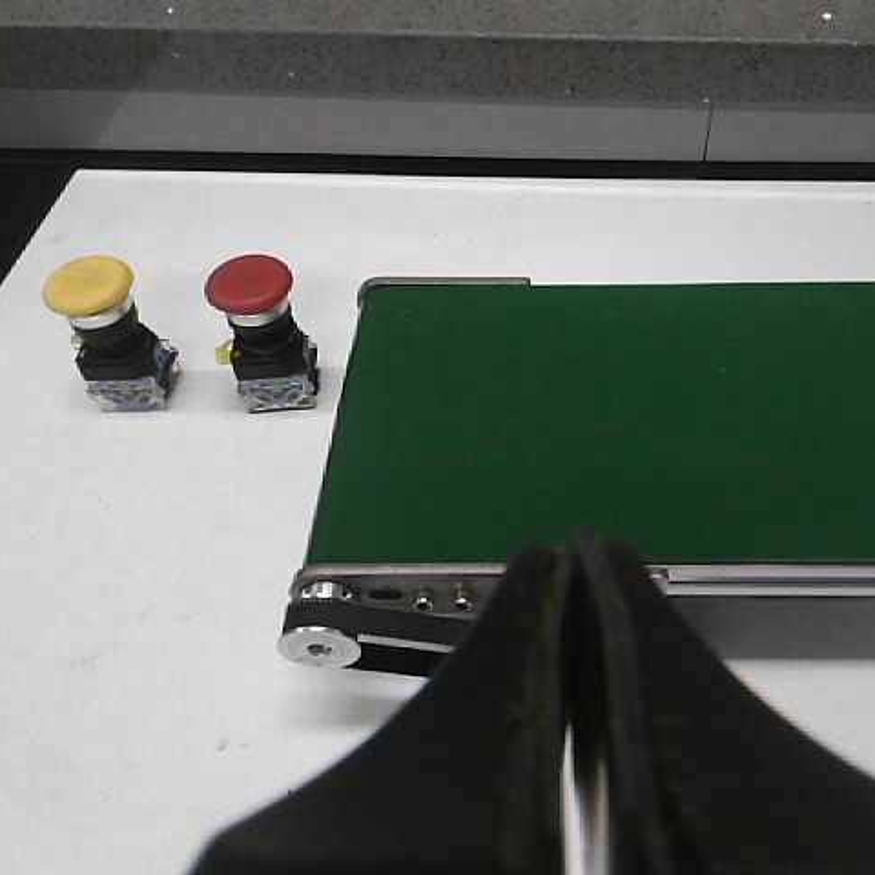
How far ahead of the fingertips, in the direction they point, is the yellow button seen at [88, 287]?
Answer: Looks like 303 mm.
Tell me how much farther the gripper must advance to line up with the red button seen at [250, 283].
Answer: The red button seen at [250, 283]: 306 mm.
Sideways move to line up with the red button seen at [250, 283], please.
Answer: Maybe 139 mm left.
Left/right offset of the yellow button seen at [88, 287] with respect to the end effector?
Answer: Probably 209 mm left.
